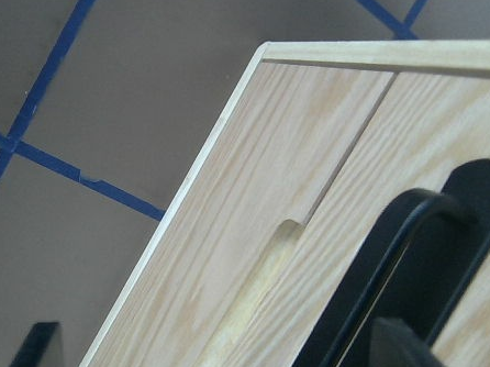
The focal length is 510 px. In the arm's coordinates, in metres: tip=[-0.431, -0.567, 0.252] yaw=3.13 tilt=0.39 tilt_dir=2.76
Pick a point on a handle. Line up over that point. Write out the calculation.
Handle: at (355, 334)
Going straight down, the gripper lands at: (80, 159)
Gap right in the image ~ 0.051 m
Gap up in the image ~ -0.010 m
Image right, in the arm's axes = (cos(yaw), sin(yaw)) = (cos(3.13), sin(3.13)) = (-1.000, 0.012)
Image up, in the arm's axes = (-sin(yaw), cos(yaw)) = (-0.012, -1.000)
Move = gap right * image right + gap up * image up = 0.051 * (-1.000, 0.012) + (-0.010) * (-0.012, -1.000) = (-0.051, 0.011) m
Goal = tip + move = (-0.431, -0.567) + (-0.051, 0.011) = (-0.482, -0.556) m
Length of the move = sqrt((-0.051)**2 + 0.011**2) = 0.052 m
Lined up already (within 0.02 m)? 0.052 >= 0.02, so no
